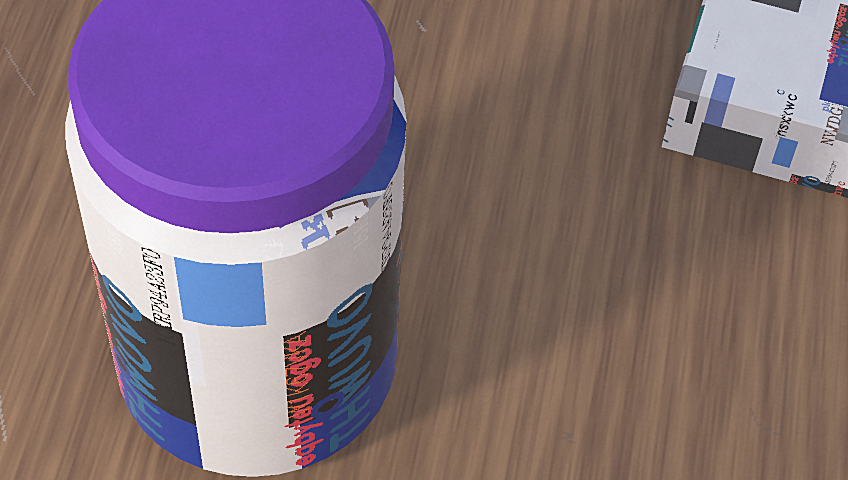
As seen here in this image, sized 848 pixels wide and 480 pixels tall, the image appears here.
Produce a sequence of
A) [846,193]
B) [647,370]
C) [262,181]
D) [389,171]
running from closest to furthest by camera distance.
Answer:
[262,181], [389,171], [647,370], [846,193]

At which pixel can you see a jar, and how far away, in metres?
(243, 220), 0.357 metres

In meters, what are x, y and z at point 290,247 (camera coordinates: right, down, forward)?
(-0.027, 0.002, 0.366)

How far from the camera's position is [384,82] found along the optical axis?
1.204 ft

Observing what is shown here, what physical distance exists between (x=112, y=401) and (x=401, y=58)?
0.137 meters

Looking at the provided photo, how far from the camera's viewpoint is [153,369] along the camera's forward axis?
414 millimetres

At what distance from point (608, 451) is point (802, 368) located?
0.192ft

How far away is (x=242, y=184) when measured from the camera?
351 millimetres

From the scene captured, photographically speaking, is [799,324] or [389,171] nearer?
[389,171]

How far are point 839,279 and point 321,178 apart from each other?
0.192 metres

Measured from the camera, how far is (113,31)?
372 millimetres

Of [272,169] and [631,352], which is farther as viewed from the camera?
[631,352]

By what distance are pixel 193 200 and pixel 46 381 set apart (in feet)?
0.436

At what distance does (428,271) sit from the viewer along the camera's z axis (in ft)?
1.601

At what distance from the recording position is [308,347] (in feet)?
1.313

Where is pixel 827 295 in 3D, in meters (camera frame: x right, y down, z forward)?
(0.110, 0.015, 0.488)

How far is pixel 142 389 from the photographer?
1.408ft

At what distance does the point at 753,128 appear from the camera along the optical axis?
49.4 cm
